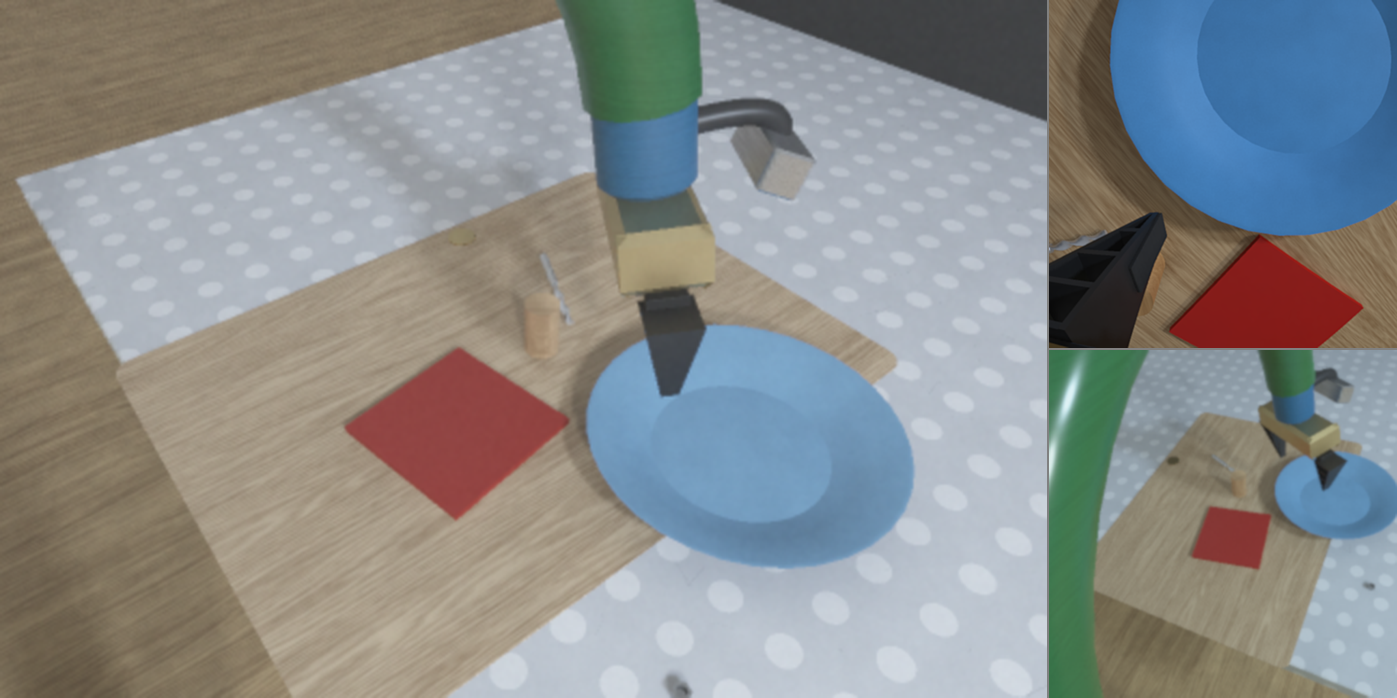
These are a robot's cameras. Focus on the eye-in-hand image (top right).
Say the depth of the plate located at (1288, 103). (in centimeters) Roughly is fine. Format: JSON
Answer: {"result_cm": 17}
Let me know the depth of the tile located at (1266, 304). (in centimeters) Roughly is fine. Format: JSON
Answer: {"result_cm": 21}
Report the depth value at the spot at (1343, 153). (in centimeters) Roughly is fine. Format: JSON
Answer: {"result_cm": 18}
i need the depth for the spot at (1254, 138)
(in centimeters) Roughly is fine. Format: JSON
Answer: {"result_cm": 18}
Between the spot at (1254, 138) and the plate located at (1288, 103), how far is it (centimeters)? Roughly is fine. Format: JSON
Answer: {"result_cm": 3}
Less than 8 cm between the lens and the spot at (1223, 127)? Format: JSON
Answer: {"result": false}
